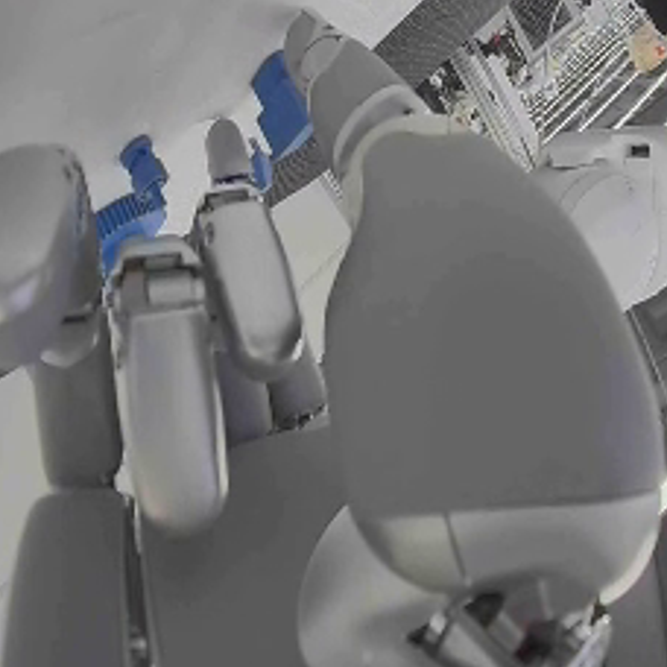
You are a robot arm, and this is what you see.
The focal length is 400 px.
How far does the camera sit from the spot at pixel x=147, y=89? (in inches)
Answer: 4.2in or so.
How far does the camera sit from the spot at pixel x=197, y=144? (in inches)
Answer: 7.0in or so.
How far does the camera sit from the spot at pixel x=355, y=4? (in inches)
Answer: 5.8in or so.
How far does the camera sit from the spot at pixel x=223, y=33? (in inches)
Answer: 4.2in or so.
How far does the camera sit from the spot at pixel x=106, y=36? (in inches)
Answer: 2.9in or so.
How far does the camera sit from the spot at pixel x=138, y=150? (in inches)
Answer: 5.3in or so.
